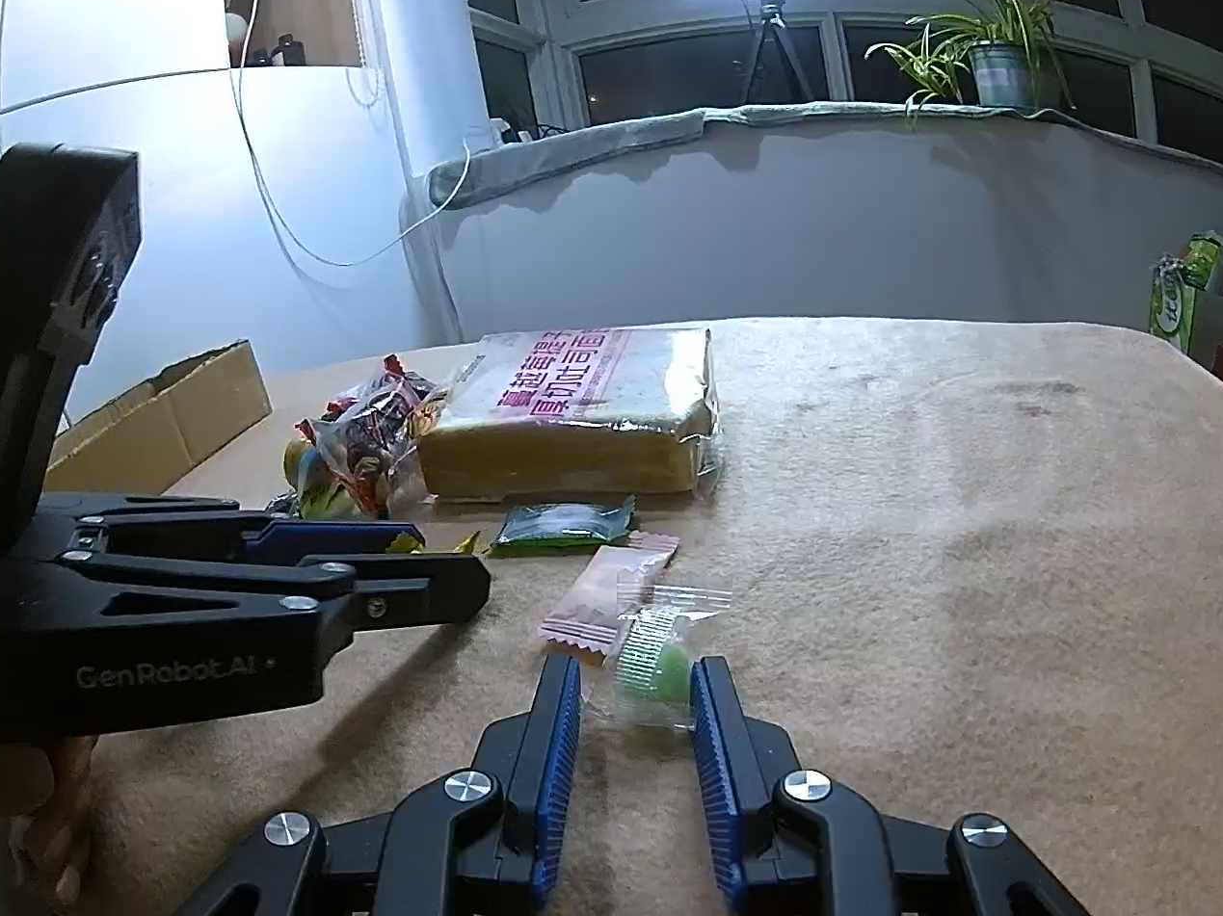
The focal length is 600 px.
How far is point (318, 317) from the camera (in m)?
0.654
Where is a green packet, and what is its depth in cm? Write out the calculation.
Location: (568, 525)
Endpoints: (500, 532), (631, 521)
Span in the image = sqrt((631 - 500)^2 + (532 - 521)^2) = 131 px
Physical span ≈ 4.4 cm
Distance from the camera = focal length * physical span / span in the image = 600 * 4.4 / 131 = 20.2 cm
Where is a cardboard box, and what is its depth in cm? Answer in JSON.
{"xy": [167, 425], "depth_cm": 31.5}
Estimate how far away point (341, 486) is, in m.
0.210
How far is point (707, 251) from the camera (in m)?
0.738
